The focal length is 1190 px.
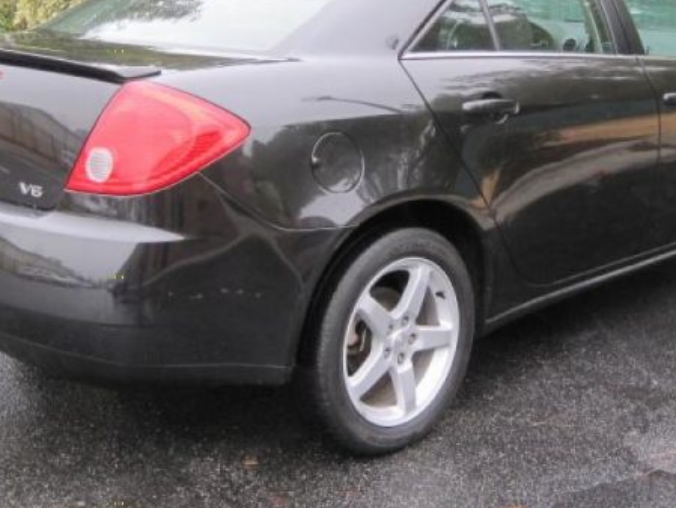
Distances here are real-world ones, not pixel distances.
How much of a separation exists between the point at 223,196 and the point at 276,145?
217 millimetres

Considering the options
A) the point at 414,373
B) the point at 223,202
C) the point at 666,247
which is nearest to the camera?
the point at 223,202

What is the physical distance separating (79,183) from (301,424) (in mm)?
1169

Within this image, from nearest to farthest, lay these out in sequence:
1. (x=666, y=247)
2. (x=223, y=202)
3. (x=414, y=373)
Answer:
(x=223, y=202), (x=414, y=373), (x=666, y=247)

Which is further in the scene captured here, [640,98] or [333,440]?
[640,98]

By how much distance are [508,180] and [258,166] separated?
1.05 meters

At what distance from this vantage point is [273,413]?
160 inches

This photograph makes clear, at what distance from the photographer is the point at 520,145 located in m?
3.97

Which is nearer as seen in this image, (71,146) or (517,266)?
(71,146)

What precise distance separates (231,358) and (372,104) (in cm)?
86

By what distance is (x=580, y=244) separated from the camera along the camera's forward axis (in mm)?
4310

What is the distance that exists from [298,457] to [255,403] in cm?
46

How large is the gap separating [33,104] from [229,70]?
0.55 m

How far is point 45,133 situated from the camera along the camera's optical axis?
10.9 feet

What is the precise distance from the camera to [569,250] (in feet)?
14.0

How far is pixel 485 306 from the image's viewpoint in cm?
403

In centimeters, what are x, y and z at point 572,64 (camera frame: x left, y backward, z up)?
(-85, -425, 69)

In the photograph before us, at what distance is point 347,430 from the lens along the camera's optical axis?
11.8 feet

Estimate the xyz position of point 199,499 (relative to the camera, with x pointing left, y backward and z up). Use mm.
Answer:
(393, -3472, -699)

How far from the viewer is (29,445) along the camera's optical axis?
382 cm

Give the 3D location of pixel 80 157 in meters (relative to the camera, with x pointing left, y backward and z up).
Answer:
(0.69, -3.23, 0.26)

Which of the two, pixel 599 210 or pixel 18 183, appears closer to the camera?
pixel 18 183

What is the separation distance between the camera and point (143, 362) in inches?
127
